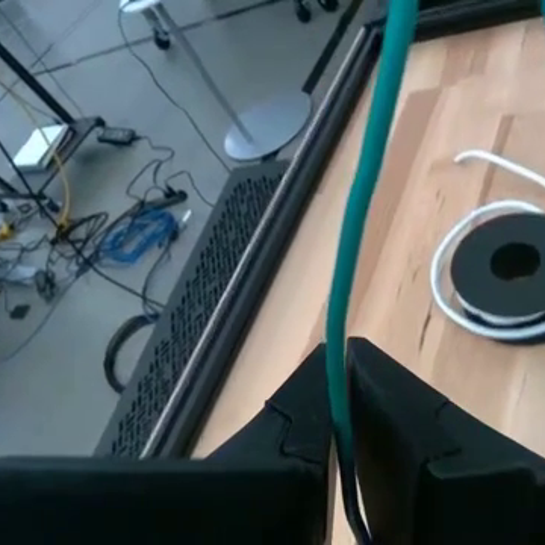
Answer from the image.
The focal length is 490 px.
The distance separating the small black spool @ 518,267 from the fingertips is 0.191 metres.
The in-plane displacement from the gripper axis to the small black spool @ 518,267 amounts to 0.107 metres to the right and 0.030 metres down.
